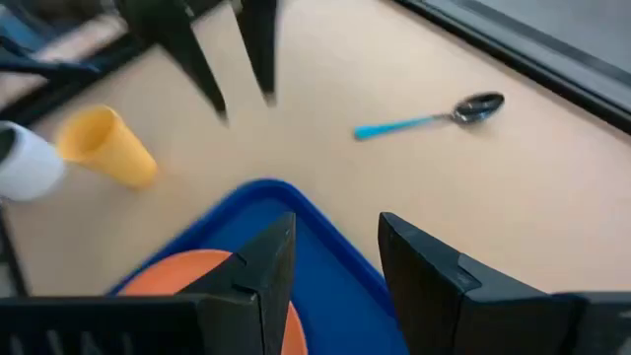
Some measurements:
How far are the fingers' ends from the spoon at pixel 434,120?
roughly 0.401 meters

